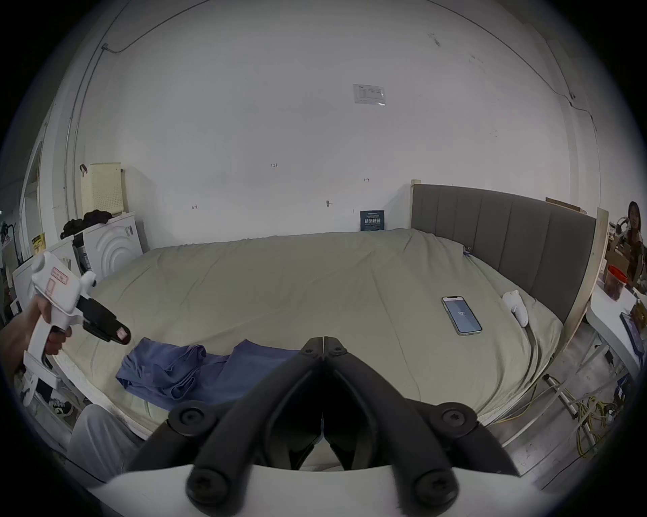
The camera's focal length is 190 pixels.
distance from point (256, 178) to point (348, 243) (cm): 77.8
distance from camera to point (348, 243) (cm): 95.0
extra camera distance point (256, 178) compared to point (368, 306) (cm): 69.1
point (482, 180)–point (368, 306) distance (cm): 169.7
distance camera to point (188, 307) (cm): 47.6
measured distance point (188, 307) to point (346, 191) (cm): 112.6
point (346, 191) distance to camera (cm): 123.9
